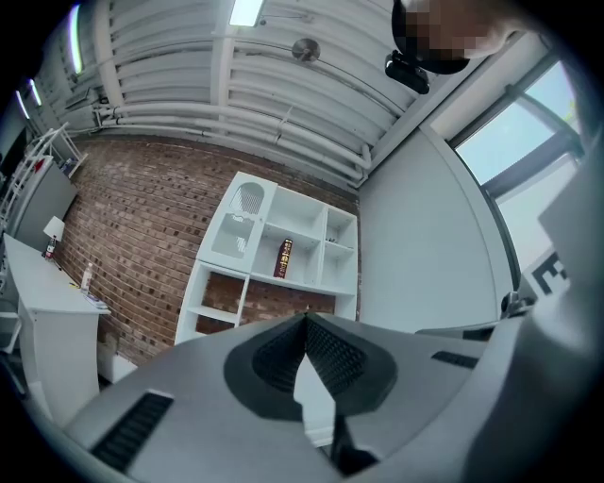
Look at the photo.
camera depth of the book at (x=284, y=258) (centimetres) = 88.5
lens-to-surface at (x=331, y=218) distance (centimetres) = 118.9
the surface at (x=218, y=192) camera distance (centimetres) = 113.1
